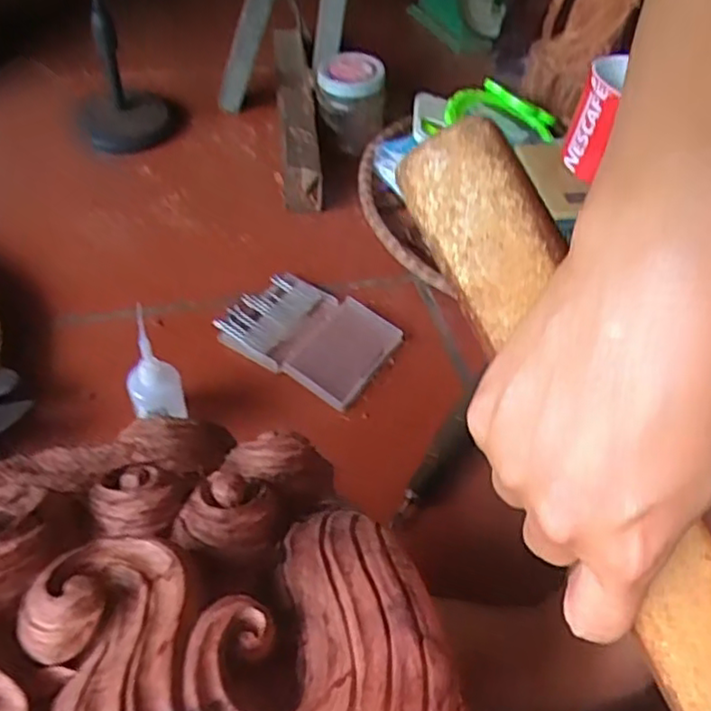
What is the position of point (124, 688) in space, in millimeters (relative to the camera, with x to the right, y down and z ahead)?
(-65, 94, 187)

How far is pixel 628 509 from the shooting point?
0.177 meters

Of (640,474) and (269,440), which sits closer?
(640,474)

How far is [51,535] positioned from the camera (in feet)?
0.745

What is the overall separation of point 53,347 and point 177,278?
0.396 ft

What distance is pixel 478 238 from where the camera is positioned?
21.9 cm

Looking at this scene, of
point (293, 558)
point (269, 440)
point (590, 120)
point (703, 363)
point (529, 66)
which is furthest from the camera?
point (529, 66)

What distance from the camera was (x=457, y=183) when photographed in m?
0.221

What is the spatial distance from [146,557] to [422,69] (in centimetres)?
85.6

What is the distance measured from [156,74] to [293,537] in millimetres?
684

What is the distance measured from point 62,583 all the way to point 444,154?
0.182 meters

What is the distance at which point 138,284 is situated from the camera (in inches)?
23.29

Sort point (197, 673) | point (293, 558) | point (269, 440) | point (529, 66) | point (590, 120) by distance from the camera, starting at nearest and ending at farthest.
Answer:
point (197, 673), point (293, 558), point (269, 440), point (590, 120), point (529, 66)

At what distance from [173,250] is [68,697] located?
0.480 metres

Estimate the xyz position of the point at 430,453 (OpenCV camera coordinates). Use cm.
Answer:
(5.4, 7.1, 48.2)

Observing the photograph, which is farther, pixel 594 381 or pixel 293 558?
pixel 293 558

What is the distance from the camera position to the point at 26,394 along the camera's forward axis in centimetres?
47.2

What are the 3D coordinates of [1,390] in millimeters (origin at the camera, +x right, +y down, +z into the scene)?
(-251, 25, 473)

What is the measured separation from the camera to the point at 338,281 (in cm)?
62.1

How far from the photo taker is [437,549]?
0.462m

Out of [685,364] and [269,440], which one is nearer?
[685,364]

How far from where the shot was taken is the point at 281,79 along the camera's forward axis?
779 mm

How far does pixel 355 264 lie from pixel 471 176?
0.410 meters
